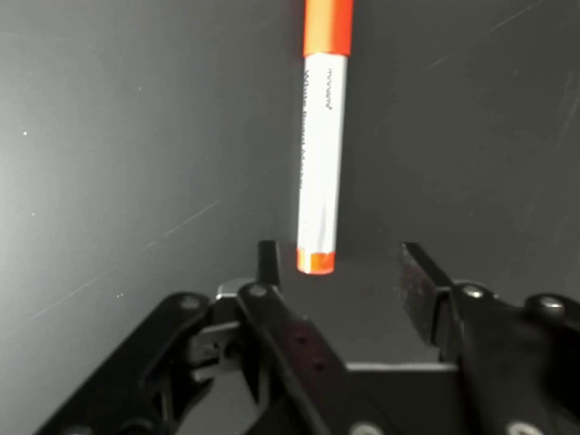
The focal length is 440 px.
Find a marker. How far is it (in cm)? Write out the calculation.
Location: (321, 174)
Opposite edges: (301, 135), (341, 137)
Apparent size = sqrt((341 - 301)^2 + (137 - 135)^2) = 40 px
Physical size: about 1.7 cm
Depth = focal length * physical size / apparent size = 440 * 1.7 / 40 = 18.7 cm
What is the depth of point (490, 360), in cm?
8.9
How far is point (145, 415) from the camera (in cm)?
8.3
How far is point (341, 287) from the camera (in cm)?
21.3
